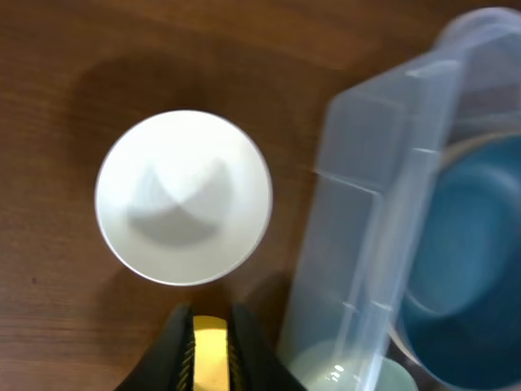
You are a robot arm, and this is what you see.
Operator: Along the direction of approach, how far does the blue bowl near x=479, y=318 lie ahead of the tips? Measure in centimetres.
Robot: 16.5cm.
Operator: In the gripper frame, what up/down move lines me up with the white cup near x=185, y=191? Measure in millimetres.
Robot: Down: 50mm.
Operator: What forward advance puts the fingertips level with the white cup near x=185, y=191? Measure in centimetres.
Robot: 18.8cm.
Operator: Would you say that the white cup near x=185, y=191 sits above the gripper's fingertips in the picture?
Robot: Yes.
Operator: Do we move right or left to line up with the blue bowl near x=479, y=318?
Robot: Right.
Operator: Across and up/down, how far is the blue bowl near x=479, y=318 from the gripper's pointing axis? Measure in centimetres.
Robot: Right: 24.1cm, down: 16.7cm.
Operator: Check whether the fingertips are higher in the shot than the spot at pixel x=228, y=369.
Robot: Yes.
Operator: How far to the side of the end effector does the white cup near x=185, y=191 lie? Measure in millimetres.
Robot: Left: 23mm.
